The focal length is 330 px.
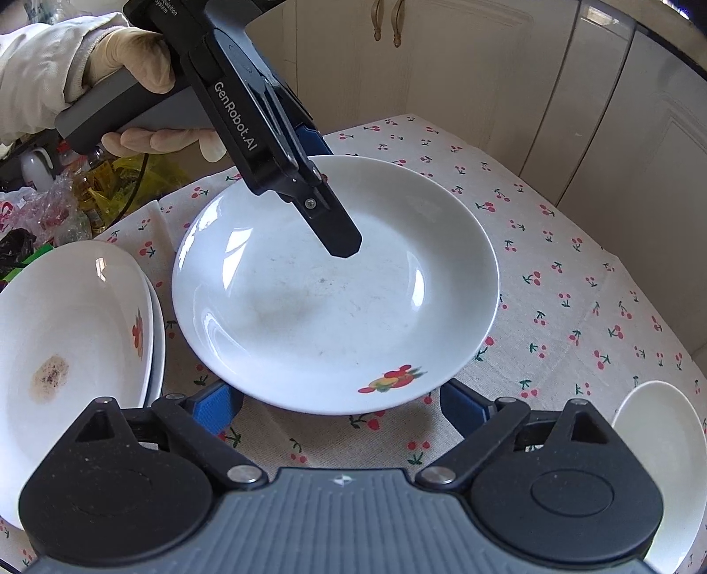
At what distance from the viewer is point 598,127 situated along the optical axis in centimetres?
31.6

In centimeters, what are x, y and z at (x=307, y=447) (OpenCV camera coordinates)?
(-1.7, 6.7, 14.3)

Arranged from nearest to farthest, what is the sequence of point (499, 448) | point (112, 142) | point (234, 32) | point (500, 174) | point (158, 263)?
point (499, 448) < point (234, 32) < point (112, 142) < point (158, 263) < point (500, 174)

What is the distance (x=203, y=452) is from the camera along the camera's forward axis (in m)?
0.06

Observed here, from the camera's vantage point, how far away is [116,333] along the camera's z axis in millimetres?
164

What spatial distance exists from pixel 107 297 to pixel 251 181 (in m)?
0.14

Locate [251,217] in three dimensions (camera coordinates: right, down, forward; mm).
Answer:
(-61, -57, 206)

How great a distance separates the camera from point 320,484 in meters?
0.05

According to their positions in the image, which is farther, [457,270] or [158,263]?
[158,263]

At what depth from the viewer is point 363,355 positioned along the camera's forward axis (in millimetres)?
170

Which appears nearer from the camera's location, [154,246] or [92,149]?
[92,149]

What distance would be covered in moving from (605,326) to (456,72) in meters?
0.52

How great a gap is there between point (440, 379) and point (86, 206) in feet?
3.73

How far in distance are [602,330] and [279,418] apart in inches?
8.78

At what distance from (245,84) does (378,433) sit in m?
0.16

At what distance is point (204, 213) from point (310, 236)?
0.07 metres

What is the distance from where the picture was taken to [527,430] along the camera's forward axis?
8.1 centimetres

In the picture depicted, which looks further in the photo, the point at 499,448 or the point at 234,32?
the point at 234,32

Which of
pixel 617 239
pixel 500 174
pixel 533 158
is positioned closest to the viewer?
pixel 500 174

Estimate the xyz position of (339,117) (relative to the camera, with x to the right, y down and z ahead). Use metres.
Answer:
(-0.013, -0.509, 0.801)

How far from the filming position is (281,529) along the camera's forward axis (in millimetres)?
41

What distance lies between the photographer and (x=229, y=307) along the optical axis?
0.576 ft

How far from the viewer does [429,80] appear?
1.695 feet
